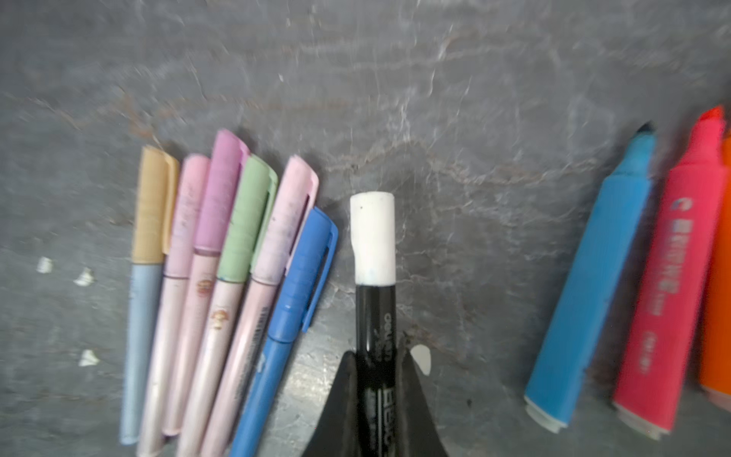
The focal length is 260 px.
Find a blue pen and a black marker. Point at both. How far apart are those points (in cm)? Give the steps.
Blue pen: at (577, 322), depth ≈ 10.0 cm
Black marker: at (371, 205), depth ≈ 9.2 cm
Difference across the image ≈ 9.0 cm
Depth difference = 10.0 - 9.2 = 0.8 cm
Straight-line distance = √(difference across the image² + depth difference²) = √(9.0² + 0.8²) = 9.0 cm
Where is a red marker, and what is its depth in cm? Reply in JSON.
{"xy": [674, 280], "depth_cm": 9.6}
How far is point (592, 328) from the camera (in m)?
0.098
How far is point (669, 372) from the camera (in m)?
0.093
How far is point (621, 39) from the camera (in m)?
0.121
